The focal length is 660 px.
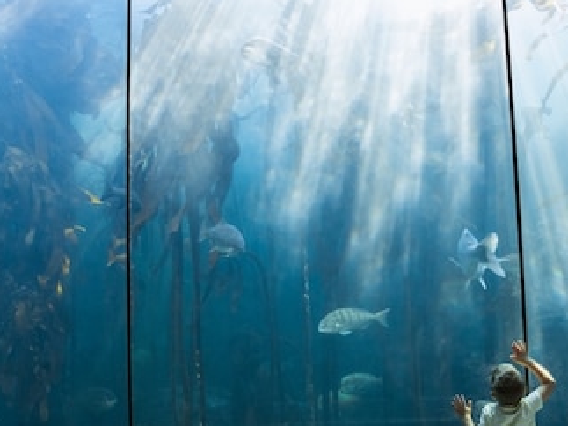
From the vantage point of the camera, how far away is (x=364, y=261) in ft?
29.8

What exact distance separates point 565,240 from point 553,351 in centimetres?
120

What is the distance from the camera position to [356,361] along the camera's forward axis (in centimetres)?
882

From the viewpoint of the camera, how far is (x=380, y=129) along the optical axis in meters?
8.58

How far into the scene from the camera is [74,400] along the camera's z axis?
6307 millimetres

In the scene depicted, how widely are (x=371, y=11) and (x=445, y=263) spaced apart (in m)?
3.22

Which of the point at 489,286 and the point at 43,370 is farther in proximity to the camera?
the point at 489,286

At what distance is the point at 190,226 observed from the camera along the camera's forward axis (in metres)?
6.86

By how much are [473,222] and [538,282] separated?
1.93 m

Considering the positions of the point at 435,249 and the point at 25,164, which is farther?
the point at 435,249

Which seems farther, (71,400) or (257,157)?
(257,157)

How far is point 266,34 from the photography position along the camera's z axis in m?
7.79

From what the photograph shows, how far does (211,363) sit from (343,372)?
2027 millimetres

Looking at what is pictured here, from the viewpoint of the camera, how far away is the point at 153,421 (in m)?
6.34

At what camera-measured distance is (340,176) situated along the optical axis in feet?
28.6

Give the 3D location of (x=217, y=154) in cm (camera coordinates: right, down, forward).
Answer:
(-69, -60, 702)

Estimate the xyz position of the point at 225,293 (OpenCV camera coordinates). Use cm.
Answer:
(-63, 88, 722)

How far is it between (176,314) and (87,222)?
1295mm

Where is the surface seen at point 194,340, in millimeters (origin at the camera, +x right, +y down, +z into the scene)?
(-913, 1311, 6739)

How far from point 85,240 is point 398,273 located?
434 cm

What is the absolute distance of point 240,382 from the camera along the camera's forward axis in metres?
7.46
